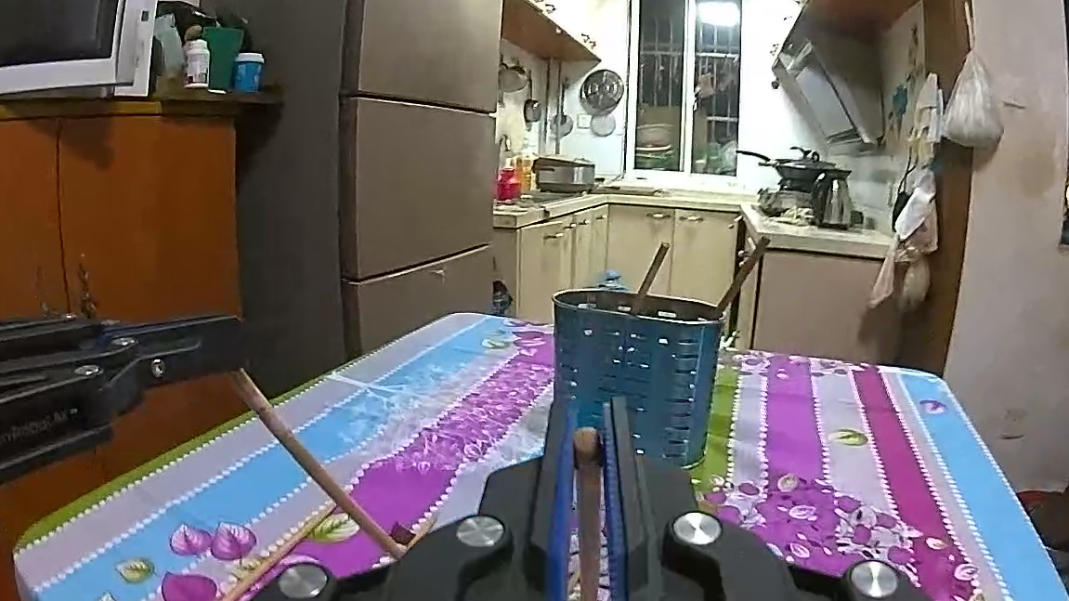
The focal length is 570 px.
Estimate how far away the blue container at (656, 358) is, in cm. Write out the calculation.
Real span ≈ 14.4 cm
Edge pixels: (555, 365), (712, 387)
Span in the image = √((712 − 555)² + (387 − 365)²) = 159 px
Depth = focal length × real span / span in the image = 570 × 14.4 / 159 = 51.6 cm
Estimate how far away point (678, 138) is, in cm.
376.7
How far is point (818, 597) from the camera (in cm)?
6.8
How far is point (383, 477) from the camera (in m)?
0.460
